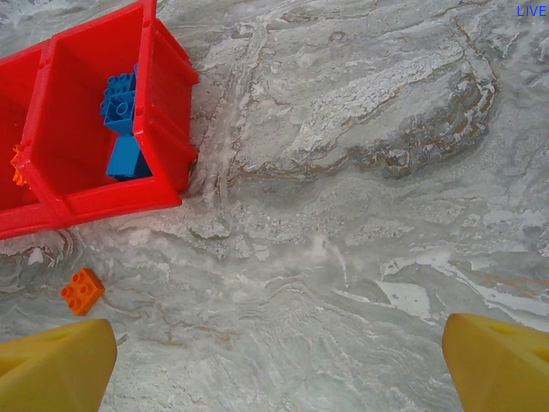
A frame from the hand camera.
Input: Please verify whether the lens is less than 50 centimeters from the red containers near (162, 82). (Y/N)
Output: Y
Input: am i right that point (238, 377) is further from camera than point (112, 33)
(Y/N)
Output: N
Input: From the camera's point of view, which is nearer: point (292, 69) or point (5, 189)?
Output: point (292, 69)
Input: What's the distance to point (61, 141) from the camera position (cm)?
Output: approx. 30.2 centimeters
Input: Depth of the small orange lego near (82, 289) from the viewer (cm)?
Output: approx. 30.1 centimeters
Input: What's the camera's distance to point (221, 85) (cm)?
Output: approx. 33.6 centimeters
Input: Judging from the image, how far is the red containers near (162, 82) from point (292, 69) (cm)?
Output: approx. 11.8 centimeters
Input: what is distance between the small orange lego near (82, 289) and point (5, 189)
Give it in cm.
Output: approx. 16.7 centimeters
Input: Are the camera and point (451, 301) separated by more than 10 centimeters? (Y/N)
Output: Y
